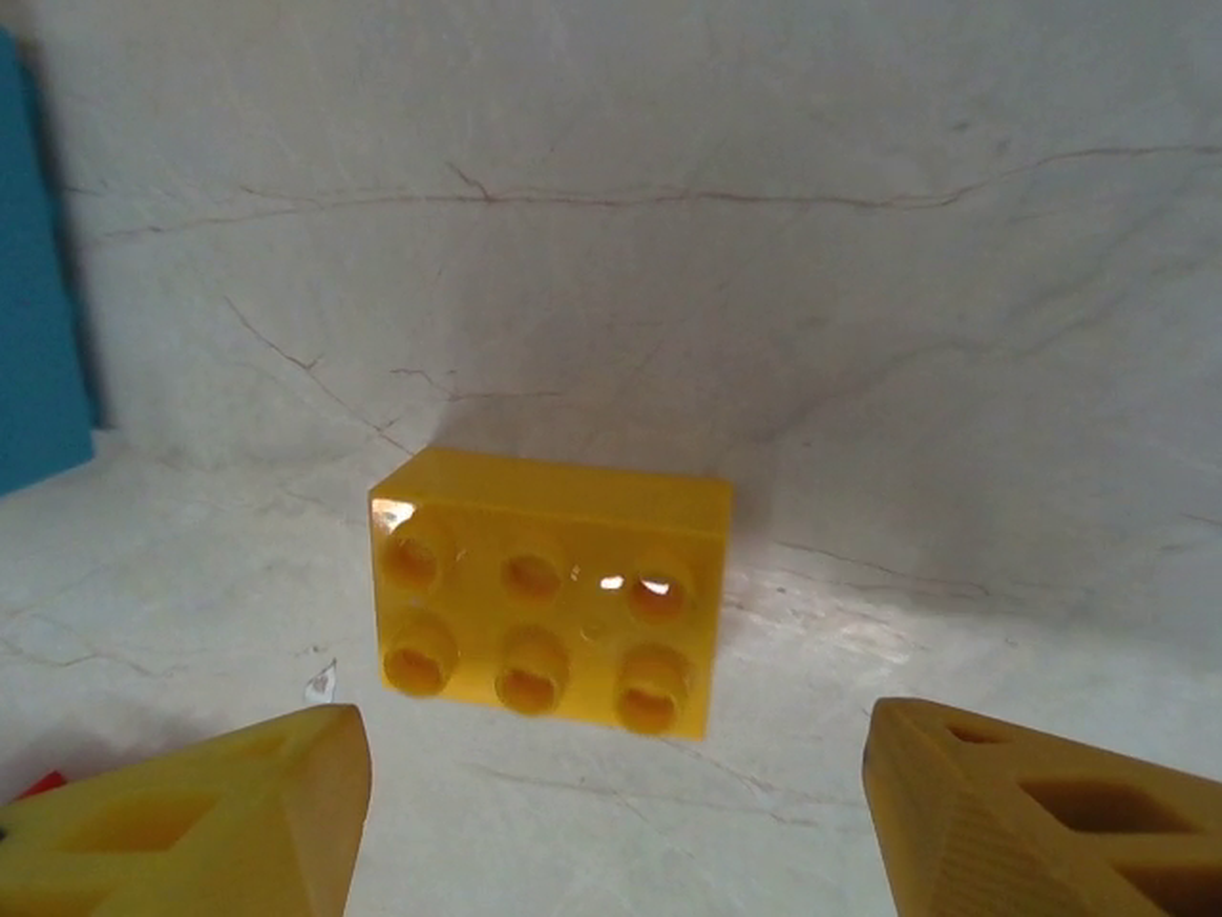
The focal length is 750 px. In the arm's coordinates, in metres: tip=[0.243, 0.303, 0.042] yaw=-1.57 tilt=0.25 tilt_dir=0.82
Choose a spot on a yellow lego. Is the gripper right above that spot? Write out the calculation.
Yellow lego: pixel (548, 593)
Spot straight below the gripper: (624, 707)
Offset right in the image ≈ -0.011 m
Offset up in the image ≈ 0.016 m
Image right, in the arm's axes = (cos(yaw), sin(yaw)) = (cos(-1.57), sin(-1.57)) = (0.001, -1.000)
Image up, in the arm's axes = (-sin(yaw), cos(yaw)) = (1.000, 0.001)
Move = offset right · image right + offset up · image up = -0.011 · (0.001, -1.000) + 0.016 · (1.000, 0.001) = (0.016, 0.011) m
Goal = tip + move = (0.243, 0.303) + (0.016, 0.011) = (0.259, 0.314) m
Distance to move = √(0.016² + 0.011²) = 0.019 m
Lined up (within 0.02 m)? 0.019 < 0.02, so yes
